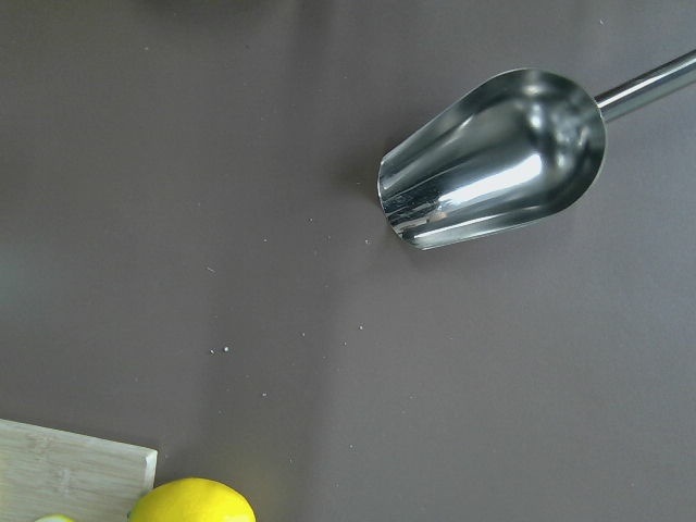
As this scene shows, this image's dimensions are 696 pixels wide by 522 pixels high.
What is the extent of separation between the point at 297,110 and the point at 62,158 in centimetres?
18.7

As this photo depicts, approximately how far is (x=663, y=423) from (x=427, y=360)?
16.8cm

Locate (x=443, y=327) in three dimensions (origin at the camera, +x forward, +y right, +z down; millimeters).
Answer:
(363, 68, 49)

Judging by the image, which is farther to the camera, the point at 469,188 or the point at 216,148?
the point at 216,148

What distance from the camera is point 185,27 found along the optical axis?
37.9 centimetres

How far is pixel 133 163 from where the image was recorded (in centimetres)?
38.3

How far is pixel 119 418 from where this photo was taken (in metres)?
0.39

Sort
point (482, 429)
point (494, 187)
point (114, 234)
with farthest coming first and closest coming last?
point (114, 234) > point (482, 429) > point (494, 187)

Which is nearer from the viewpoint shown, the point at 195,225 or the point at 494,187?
the point at 494,187

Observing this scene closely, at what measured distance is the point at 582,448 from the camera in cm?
35.5

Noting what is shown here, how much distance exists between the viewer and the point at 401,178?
35.1cm

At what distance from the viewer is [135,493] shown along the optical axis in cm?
37.7

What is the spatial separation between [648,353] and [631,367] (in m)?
0.01

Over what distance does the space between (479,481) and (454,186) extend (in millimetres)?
211

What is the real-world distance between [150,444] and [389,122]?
30.1cm

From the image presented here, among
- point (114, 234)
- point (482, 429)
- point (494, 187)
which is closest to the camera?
point (494, 187)

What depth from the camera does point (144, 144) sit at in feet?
1.25

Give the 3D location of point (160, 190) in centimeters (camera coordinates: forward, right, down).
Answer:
(38.1, -14.3, -5.2)

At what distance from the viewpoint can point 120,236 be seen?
38.4 centimetres

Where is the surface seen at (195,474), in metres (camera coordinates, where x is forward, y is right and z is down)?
(0.380, -0.116, 0.163)

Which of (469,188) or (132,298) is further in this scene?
(132,298)

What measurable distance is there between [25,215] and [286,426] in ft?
0.85

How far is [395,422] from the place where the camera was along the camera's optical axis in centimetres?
36.6
